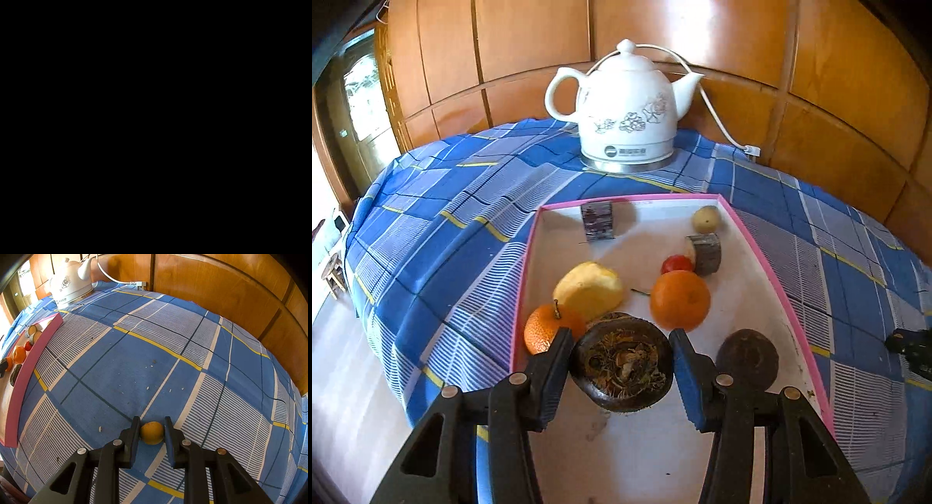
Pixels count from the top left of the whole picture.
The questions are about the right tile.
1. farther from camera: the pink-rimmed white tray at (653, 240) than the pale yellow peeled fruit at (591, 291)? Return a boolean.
True
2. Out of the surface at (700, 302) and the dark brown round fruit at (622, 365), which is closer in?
The dark brown round fruit at (622, 365).
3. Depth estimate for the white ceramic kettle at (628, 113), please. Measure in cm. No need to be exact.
~25 cm.
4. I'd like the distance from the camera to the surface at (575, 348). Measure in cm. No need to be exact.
~10 cm.
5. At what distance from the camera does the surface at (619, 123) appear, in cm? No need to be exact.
~26 cm.
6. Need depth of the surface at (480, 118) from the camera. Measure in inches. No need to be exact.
~22 in.
